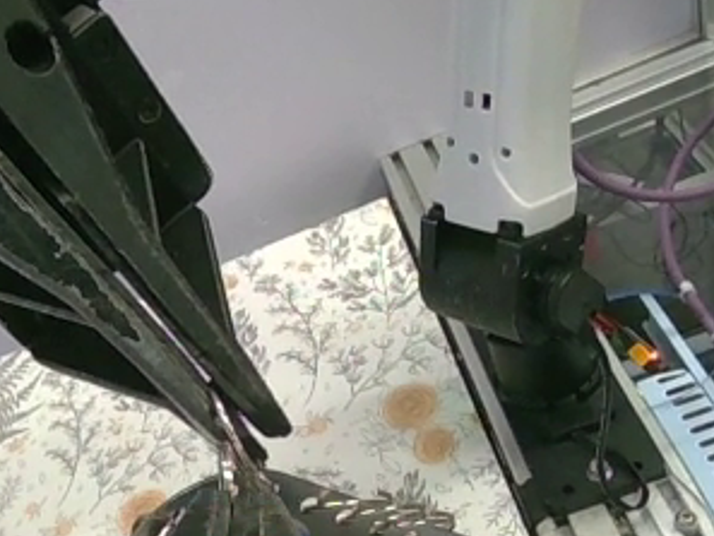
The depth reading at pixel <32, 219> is 158 mm.
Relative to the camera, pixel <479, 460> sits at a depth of 589 mm.
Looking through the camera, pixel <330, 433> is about 642 mm away.
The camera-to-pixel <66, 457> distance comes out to 708 mm.
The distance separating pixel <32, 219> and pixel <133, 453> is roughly 563 mm.
